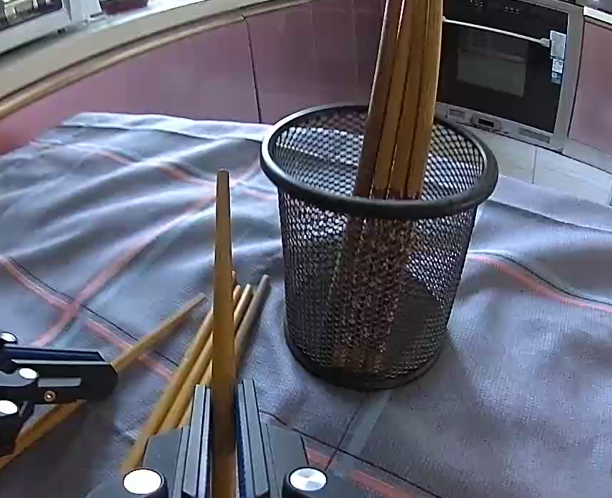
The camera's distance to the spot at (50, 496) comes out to 14 cm.
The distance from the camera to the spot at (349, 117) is 20 cm.
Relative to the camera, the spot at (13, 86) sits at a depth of 53 cm.
